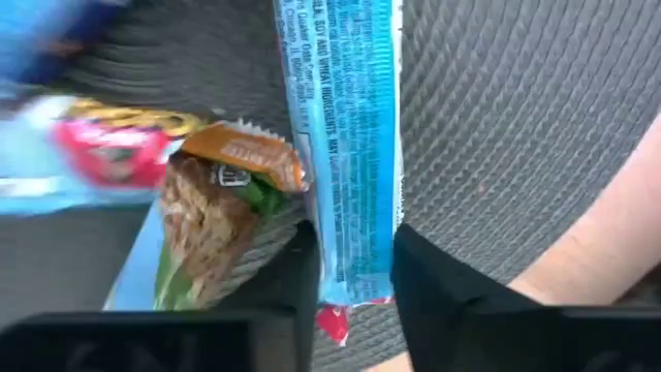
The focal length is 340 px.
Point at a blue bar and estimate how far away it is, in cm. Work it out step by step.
Location: (346, 123)
Opposite edges: (300, 153), (401, 153)
Apparent size = 401 - 300 = 101 px
Real size ≈ 2.7 cm
Distance = focal length × real size / apparent size = 340 × 2.7 / 101 = 9.1 cm
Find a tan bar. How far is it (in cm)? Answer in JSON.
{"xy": [212, 207], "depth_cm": 9.5}
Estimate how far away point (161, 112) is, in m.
0.112
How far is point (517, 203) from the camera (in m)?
0.140
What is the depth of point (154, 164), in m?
0.108
